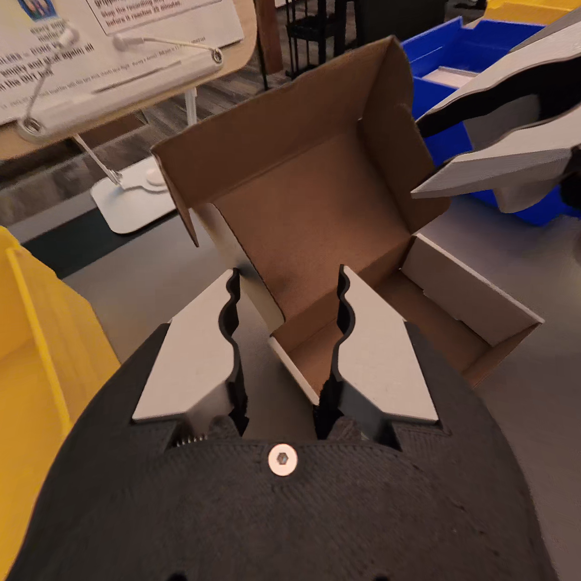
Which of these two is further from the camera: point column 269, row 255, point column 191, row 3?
point column 191, row 3
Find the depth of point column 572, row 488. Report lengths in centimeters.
15.7
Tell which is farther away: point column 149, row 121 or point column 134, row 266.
point column 149, row 121
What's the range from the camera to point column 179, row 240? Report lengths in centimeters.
32.2
